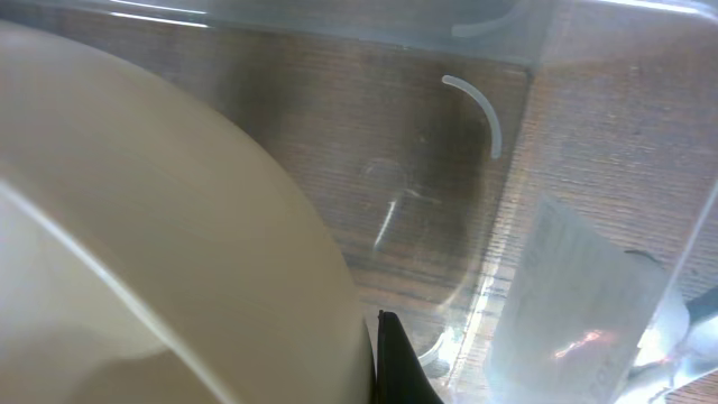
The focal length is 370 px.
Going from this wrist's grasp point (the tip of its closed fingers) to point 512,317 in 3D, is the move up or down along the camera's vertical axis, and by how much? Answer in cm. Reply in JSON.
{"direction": "down", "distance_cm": 2.1}

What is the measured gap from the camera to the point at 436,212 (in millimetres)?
163

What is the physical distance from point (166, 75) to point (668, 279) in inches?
9.41

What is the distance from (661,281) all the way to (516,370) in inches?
3.05

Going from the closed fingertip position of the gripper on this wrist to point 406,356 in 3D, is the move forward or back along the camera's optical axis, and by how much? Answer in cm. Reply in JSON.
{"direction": "back", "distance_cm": 2.4}

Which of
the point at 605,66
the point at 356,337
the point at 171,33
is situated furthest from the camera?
the point at 171,33

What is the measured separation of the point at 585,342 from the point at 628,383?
3.2 centimetres

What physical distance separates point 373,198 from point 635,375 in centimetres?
15.4

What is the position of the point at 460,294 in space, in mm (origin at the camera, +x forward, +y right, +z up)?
(175, 50, -45)

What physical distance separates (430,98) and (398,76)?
1.5 cm

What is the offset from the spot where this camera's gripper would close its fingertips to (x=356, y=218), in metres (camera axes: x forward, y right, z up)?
(0.076, 0.000, 0.027)

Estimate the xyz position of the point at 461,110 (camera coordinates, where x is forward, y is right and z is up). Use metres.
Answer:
(0.148, 0.043, 0.037)

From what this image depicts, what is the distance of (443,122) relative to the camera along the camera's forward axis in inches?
5.92

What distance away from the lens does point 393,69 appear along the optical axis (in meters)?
0.147

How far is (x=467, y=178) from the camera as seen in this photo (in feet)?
0.513

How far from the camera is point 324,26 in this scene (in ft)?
0.476

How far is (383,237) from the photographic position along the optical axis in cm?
17.2

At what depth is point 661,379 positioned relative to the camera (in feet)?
0.567

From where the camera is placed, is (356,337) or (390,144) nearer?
(356,337)

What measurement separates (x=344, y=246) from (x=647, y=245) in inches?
5.18

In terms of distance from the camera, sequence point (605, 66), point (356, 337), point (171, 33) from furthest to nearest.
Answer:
point (171, 33) → point (605, 66) → point (356, 337)

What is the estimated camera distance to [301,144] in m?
0.163

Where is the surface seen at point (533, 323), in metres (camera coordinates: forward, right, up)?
(0.174, 0.085, -0.059)

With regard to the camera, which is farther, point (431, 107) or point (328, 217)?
point (328, 217)

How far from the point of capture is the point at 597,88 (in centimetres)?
13.8

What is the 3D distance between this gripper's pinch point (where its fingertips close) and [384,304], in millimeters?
91

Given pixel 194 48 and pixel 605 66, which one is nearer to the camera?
pixel 605 66
